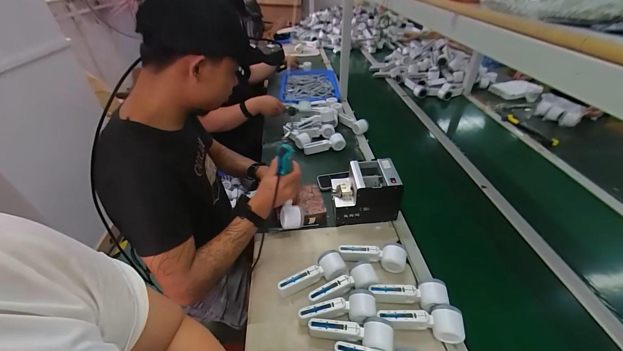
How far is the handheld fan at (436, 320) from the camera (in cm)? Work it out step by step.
Edges: (378, 311), (465, 336)
Physical size ≈ 18.9 cm
Size in pixels = sqrt((465 - 378)^2 + (336 - 311)^2) = 91 px
Focal length ≈ 270 px
Depth = focal length * physical size / size in pixels = 270 * 18.9 / 91 = 56.1 cm
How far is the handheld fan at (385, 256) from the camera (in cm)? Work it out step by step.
Edges: (341, 256), (406, 256)
Physical size ≈ 16.7 cm
Size in pixels = 406 - 341 = 65 px
Depth = focal length * physical size / size in pixels = 270 * 16.7 / 65 = 69.4 cm
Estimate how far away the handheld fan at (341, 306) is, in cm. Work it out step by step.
Edges: (300, 323), (375, 298)
Physical size ≈ 17.2 cm
Size in pixels = sqrt((375 - 300)^2 + (323 - 298)^2) = 79 px
Depth = focal length * physical size / size in pixels = 270 * 17.2 / 79 = 58.8 cm
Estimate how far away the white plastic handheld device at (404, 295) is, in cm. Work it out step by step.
Edges: (375, 300), (447, 293)
Physical size ≈ 16.2 cm
Size in pixels = sqrt((447 - 375)^2 + (300 - 293)^2) = 72 px
Depth = focal length * physical size / size in pixels = 270 * 16.2 / 72 = 60.8 cm
